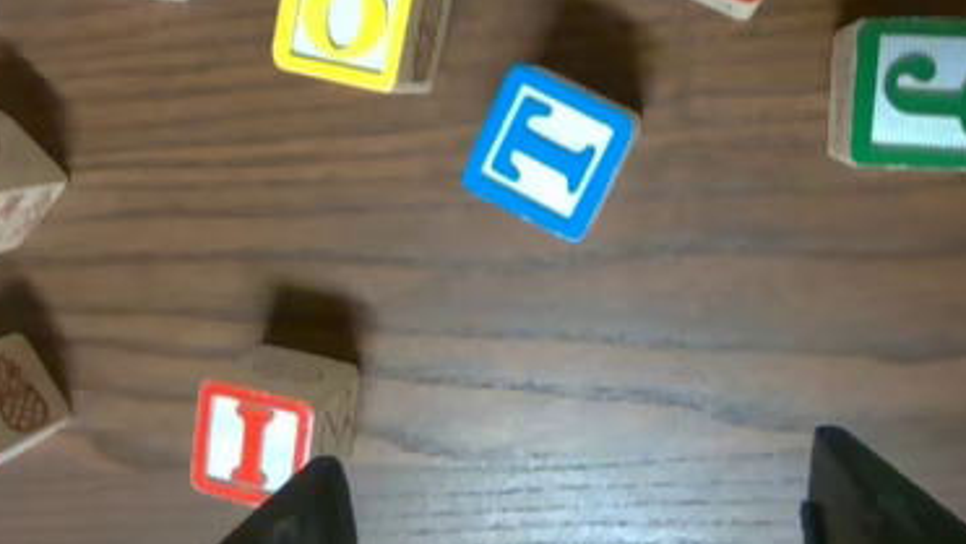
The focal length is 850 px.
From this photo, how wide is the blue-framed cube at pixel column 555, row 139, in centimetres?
Roughly 3.1 centimetres.
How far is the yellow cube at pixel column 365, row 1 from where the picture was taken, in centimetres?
The depth is 18.7 centimetres.
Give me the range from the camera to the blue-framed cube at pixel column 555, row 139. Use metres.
It's roughly 0.184 metres from the lens.
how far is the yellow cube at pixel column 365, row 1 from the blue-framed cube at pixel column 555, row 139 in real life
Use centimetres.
5.2 centimetres
